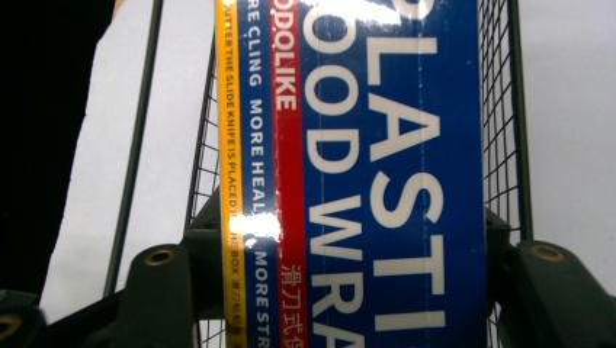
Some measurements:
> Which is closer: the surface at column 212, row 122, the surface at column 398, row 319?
Looking at the surface at column 212, row 122 and the surface at column 398, row 319, what sits nearer the lens is the surface at column 398, row 319.
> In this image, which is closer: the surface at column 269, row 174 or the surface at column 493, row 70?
Of the two, the surface at column 269, row 174 and the surface at column 493, row 70, the one nearest the camera is the surface at column 269, row 174.
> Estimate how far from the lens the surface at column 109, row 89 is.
The surface at column 109, row 89 appears at a camera distance of 31.2 centimeters.
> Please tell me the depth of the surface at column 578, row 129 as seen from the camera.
The distance from the camera to the surface at column 578, row 129 is 17.4 centimeters.
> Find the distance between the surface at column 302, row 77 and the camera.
The camera's distance to the surface at column 302, row 77 comes out to 6.5 centimeters.
